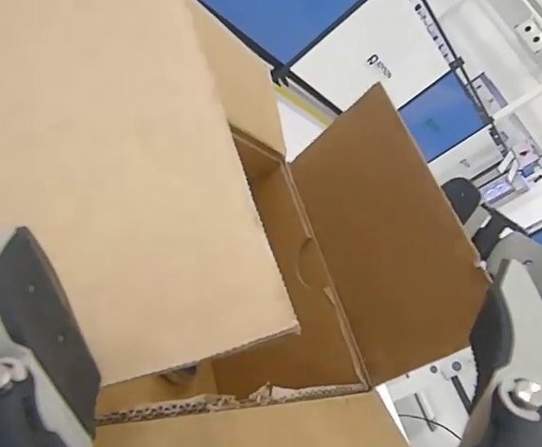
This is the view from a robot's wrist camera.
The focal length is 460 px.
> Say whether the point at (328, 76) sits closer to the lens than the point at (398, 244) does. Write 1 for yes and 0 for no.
0
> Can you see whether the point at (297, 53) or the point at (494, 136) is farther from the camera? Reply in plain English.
Of the point at (297, 53) and the point at (494, 136), the more distant from the viewpoint is the point at (494, 136).
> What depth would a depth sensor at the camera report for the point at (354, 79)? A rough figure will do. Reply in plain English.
The point at (354, 79) is at a depth of 3.7 meters.
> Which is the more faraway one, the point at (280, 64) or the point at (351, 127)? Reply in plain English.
Ranking the point at (280, 64) and the point at (351, 127) by depth, the farther comes out as the point at (280, 64).
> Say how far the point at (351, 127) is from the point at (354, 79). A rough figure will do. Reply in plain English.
distance from the point at (351, 127) to the point at (354, 79) is roughly 3.5 meters
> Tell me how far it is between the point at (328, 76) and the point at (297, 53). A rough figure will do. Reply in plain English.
Straight-line distance, the point at (328, 76) to the point at (297, 53): 0.4 meters.
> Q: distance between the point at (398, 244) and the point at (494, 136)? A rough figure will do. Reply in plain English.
The point at (494, 136) lies at a distance from the point at (398, 244) of about 5.8 meters.
